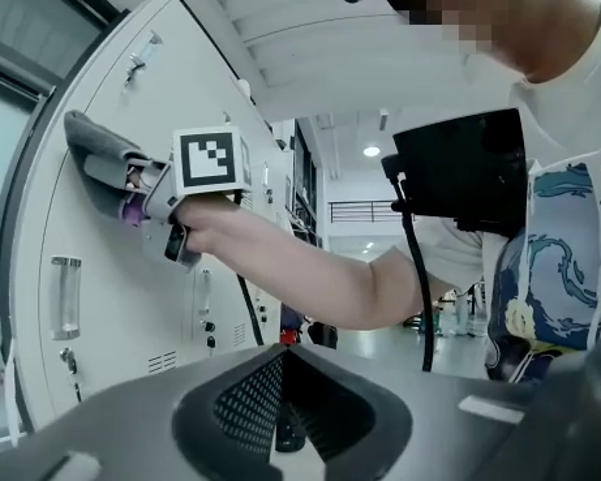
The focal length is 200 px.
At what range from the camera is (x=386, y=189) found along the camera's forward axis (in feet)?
19.310

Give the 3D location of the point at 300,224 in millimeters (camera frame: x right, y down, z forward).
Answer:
(1, -150, 1864)

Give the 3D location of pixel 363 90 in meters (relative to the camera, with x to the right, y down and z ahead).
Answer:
(0.522, -1.227, 1.377)

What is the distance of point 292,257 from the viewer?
22.5cm

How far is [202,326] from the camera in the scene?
15.61 inches

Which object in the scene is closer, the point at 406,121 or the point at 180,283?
the point at 180,283

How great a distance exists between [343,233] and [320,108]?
14.976 ft

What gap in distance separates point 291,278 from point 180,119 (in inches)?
16.15

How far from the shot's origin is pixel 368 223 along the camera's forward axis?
19.283 ft

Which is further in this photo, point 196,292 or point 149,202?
point 196,292

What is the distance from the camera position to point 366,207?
5.914 meters

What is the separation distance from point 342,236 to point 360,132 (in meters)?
2.925

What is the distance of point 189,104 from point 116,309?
1.458ft

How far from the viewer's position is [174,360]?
1.004ft

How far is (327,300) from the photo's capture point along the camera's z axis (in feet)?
0.769

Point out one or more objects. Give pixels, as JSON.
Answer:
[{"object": "cloth", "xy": [94, 144]}]

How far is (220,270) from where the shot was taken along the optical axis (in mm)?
481

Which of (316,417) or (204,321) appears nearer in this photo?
(316,417)
